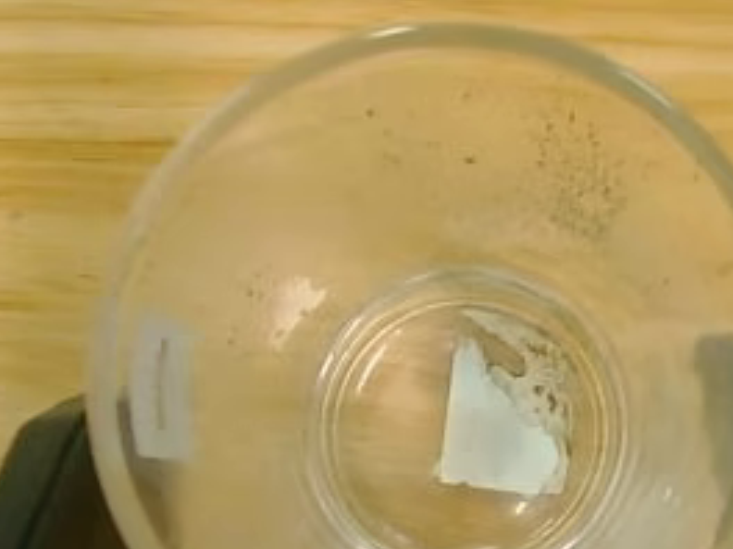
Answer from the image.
The surface at (134, 103) is at a depth of 191 mm.
The estimated depth of the surface at (87, 217) from the camera is 186 mm.
The distance from the camera to the surface at (56, 184) comes out to 189 mm.
